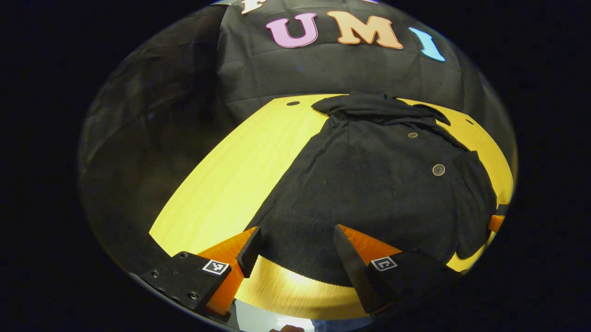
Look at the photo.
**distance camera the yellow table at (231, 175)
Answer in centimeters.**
23.1 cm

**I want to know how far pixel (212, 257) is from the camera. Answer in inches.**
2.8 in

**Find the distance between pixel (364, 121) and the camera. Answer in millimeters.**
284 mm

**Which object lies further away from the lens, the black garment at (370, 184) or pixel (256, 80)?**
pixel (256, 80)

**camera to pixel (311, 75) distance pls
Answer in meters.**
0.626 m

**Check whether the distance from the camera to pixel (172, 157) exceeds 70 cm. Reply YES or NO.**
NO

